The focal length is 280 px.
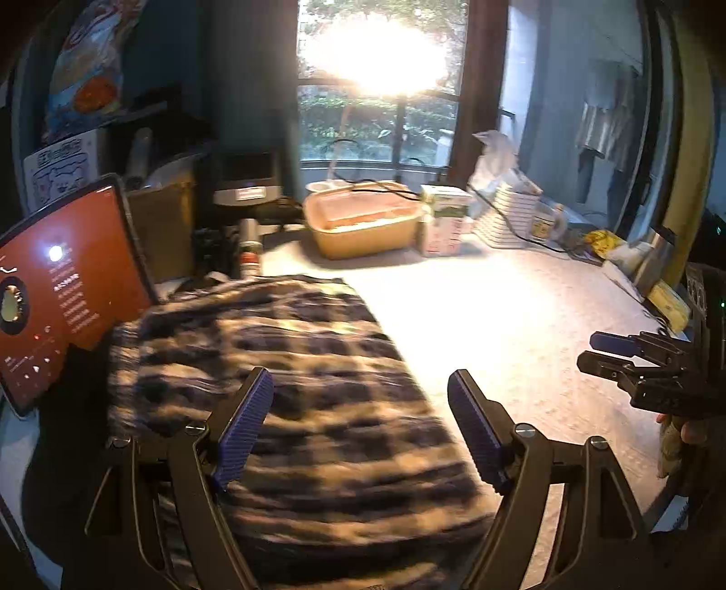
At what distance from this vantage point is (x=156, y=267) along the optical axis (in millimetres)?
276

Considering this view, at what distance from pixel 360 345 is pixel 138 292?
0.768 ft

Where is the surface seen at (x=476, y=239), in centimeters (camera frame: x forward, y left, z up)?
(48.3, -21.5, 11.3)

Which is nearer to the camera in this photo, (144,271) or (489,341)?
(144,271)

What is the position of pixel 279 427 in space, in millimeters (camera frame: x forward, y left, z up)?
(145, 47, -73)

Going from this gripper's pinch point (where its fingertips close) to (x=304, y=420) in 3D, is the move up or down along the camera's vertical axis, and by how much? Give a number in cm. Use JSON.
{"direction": "down", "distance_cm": 3.7}

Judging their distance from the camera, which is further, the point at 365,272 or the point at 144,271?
the point at 365,272

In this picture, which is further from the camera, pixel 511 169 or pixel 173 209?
pixel 511 169

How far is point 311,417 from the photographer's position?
0.515 ft

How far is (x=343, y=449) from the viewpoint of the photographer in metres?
0.147

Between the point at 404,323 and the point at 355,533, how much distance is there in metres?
0.219

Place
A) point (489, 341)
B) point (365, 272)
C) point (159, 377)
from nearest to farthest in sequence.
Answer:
point (159, 377) < point (489, 341) < point (365, 272)

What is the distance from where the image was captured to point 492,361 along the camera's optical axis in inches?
10.39

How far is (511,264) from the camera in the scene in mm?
422

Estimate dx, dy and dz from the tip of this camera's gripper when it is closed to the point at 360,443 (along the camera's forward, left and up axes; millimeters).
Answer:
(21, 0, -51)

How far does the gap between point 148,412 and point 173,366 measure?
37 mm

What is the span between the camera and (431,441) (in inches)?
6.31

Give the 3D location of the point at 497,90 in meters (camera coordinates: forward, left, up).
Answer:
(0.390, -0.270, 0.415)

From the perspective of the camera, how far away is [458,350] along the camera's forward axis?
0.896 feet

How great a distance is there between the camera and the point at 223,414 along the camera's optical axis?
0.079 metres

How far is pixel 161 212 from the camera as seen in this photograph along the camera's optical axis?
248 millimetres

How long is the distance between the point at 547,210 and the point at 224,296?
0.593 meters

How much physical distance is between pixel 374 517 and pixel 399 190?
389 mm

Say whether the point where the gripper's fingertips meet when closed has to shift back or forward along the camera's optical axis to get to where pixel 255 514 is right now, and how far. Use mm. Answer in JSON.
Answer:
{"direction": "back", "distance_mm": 27}

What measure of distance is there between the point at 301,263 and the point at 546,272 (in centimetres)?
41.0

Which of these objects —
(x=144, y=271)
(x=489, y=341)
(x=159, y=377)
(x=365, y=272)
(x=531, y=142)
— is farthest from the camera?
(x=531, y=142)

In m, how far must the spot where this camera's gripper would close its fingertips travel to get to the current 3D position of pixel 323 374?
0.056
